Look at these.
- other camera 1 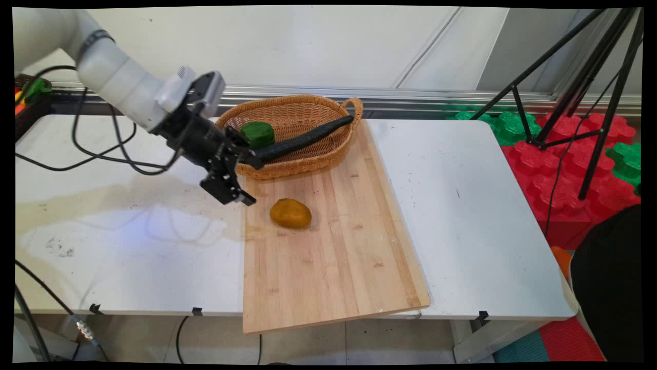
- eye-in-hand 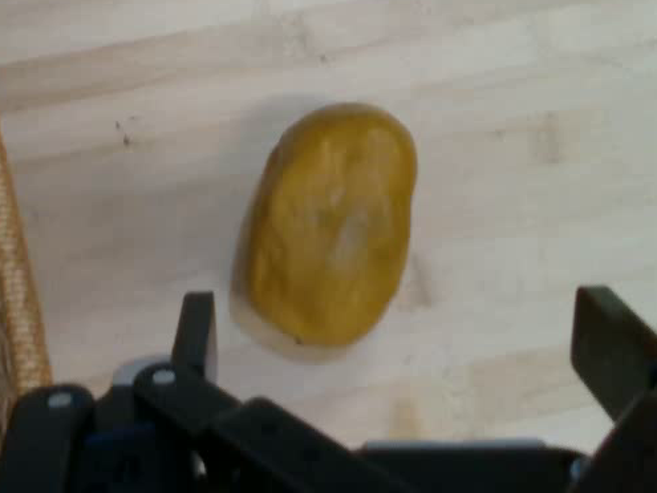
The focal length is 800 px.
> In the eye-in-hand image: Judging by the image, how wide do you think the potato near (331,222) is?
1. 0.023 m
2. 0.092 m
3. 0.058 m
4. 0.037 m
3
